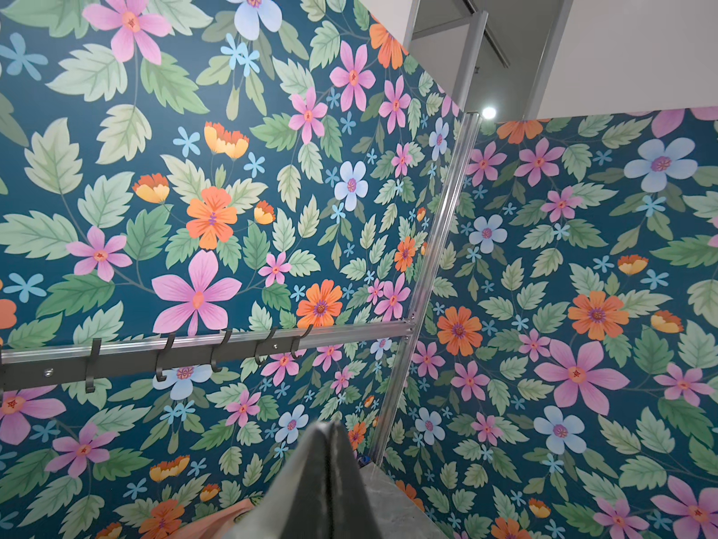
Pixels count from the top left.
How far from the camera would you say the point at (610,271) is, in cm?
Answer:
Looking through the camera, the point at (610,271) is about 61.1 cm away.
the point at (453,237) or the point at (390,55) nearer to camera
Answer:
Comparing the point at (453,237) with the point at (390,55), the nearer to the camera is the point at (390,55).
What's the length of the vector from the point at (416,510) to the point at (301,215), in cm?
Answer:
A string stretched from the point at (416,510) to the point at (301,215) would measure 74.9 cm.
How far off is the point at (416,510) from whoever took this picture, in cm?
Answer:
The estimated depth of the point at (416,510) from the camera is 77.2 cm.
